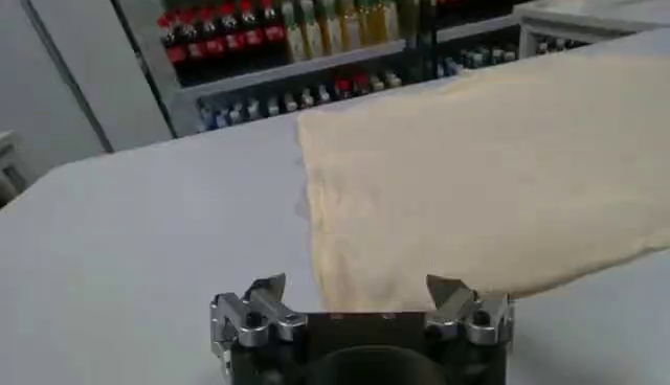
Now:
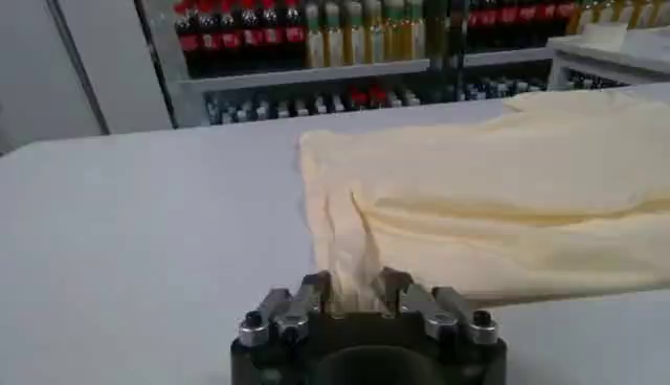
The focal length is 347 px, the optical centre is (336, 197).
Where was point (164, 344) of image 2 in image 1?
[198, 295]
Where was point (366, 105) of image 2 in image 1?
[350, 90]
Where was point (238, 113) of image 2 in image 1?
[230, 114]
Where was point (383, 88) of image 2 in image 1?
[365, 72]
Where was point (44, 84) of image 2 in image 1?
[45, 109]
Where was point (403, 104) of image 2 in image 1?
[385, 85]
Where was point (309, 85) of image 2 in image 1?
[295, 78]
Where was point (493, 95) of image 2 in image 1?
[470, 66]
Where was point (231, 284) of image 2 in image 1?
[240, 251]
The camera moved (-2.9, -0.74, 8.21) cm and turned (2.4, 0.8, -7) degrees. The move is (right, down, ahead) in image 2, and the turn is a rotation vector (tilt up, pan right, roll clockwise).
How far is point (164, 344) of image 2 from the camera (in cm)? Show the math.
Match in image 1: (198, 295)
Lens distortion: small
With the camera's turn undone = (198, 295) rotated by (-2.4, -0.8, 7) degrees = (179, 293)
Shift in y = 293 - 344 = -51 px
Pixels from centre = 293 - 197 = 96 px
Depth = (focal length × move down - pixels from centre × move ahead) / shift = (347 × (-0.74) - 96 × 8.21) / (-51) = (-256.78 - 788.16) / (-51) = -1044.94 / (-51) = 20.5 cm
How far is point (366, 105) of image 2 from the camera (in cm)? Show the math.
Match in image 1: (350, 90)
Lens distortion: small
With the camera's turn undone = (350, 90) rotated by (-2.4, -0.8, 7) degrees = (357, 108)
Shift in x = 357 - 366 = -9 px, too small to triangulate
Depth by eye ≈ 132.4 cm
